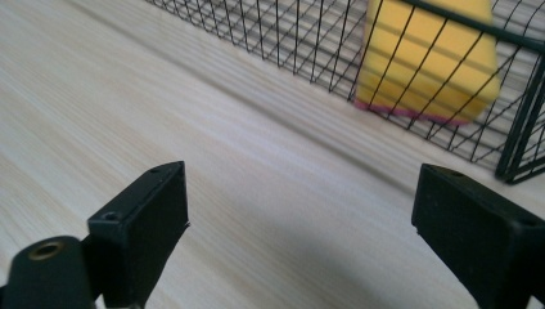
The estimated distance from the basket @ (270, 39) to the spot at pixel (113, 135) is 12.6 centimeters.
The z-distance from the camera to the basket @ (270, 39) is 20.5 centimeters.
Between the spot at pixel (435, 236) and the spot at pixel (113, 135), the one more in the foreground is the spot at pixel (435, 236).
